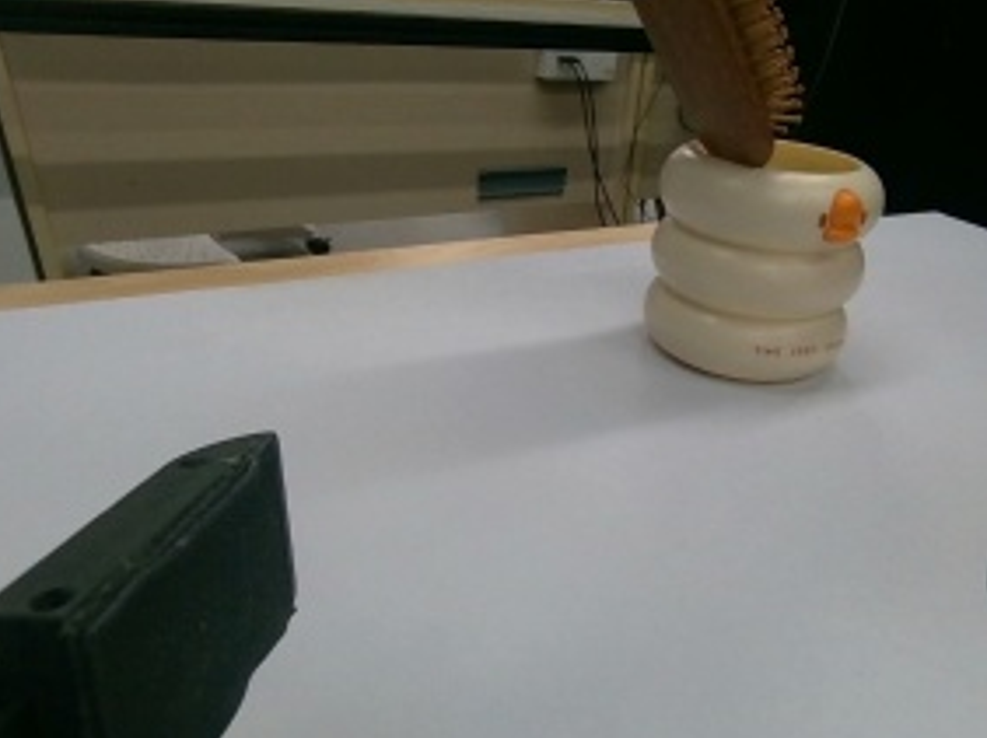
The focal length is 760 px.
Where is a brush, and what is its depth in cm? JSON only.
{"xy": [722, 68], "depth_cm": 29.3}
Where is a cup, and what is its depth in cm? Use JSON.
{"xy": [761, 260], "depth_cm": 33.6}
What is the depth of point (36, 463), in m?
0.268
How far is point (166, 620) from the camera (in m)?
0.067
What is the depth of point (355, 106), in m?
1.390
